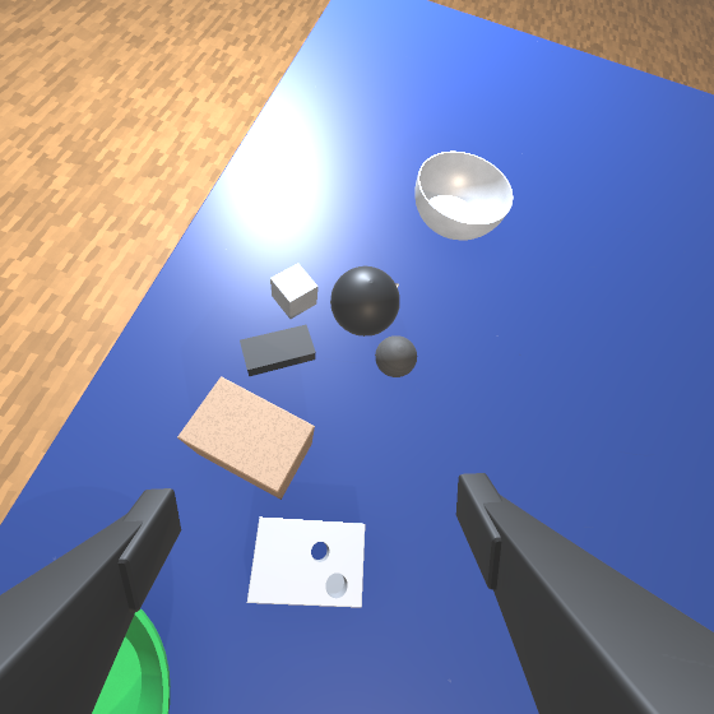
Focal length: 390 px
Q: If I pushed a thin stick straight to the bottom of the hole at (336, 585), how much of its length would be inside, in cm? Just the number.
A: 2.3
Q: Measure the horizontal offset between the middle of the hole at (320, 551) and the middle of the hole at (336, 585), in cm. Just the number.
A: 2.5
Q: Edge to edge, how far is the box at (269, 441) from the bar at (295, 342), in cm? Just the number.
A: 2.8
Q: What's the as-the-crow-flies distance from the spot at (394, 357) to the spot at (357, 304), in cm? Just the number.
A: 5.8
